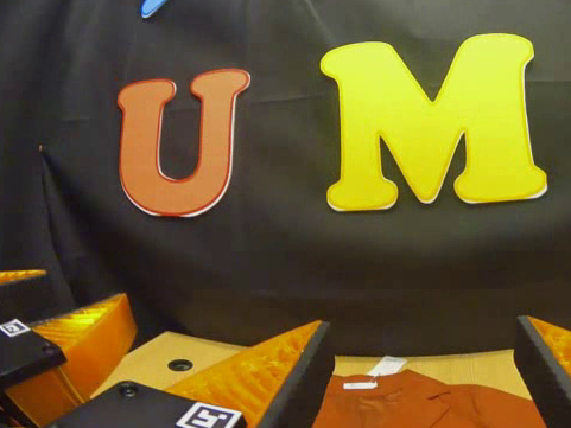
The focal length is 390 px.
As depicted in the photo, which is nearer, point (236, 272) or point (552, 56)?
point (552, 56)

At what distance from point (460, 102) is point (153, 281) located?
73.4 cm

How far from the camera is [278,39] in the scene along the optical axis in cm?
62.8

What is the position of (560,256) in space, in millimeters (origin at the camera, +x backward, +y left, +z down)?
(-504, -438, 98)

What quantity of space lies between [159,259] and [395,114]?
568 mm

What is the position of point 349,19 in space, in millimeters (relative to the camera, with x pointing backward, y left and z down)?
(-571, -89, -376)

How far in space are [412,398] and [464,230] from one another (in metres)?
0.321

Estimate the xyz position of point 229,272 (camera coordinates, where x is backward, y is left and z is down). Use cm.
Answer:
(-72.5, 11.2, 12.6)

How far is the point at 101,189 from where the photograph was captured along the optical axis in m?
0.758

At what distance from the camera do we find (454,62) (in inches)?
20.05

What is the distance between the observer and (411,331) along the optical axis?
0.652m

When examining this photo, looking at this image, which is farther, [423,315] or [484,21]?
[423,315]

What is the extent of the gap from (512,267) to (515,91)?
13.02 inches

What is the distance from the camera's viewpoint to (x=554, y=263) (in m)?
0.512

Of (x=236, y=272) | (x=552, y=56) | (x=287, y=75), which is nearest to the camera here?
(x=552, y=56)

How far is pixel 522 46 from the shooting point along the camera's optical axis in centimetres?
46.3

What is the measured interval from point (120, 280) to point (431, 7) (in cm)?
89.9

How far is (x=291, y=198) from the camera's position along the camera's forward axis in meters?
0.647

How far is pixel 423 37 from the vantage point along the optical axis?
52.5 centimetres

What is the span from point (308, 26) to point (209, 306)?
2.129ft

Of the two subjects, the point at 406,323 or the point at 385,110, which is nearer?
the point at 385,110

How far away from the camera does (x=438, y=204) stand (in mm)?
556

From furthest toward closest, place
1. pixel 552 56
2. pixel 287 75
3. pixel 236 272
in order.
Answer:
pixel 236 272
pixel 287 75
pixel 552 56
